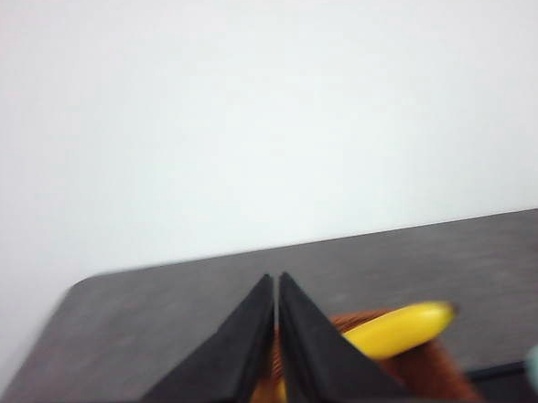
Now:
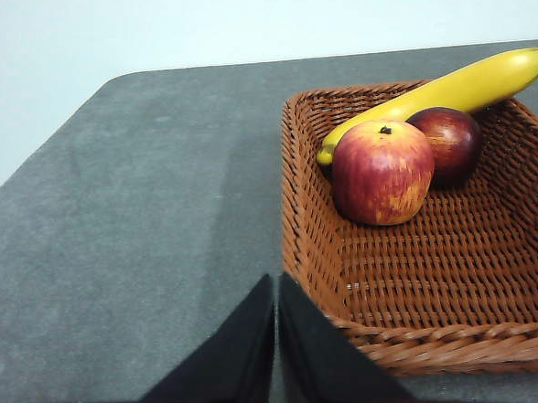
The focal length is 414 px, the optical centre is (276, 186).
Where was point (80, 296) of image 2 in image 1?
out of view
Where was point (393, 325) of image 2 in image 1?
out of view
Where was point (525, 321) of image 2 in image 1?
out of view
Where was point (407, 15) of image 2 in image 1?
[340, 214]
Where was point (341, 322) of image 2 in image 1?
out of view
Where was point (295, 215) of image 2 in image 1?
out of view
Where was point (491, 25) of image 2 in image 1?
[410, 216]
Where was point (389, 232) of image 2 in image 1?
out of view
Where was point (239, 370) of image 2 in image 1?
on the gripper
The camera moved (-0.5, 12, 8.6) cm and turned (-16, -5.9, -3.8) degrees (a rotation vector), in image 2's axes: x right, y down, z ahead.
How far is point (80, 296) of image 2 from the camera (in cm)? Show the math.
Match in image 1: out of view, so can't triangulate
Depth by eye ≈ 28.4 cm
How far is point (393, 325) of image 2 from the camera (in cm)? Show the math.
Match in image 1: out of view, so can't triangulate
Depth by eye ≈ 23.7 cm
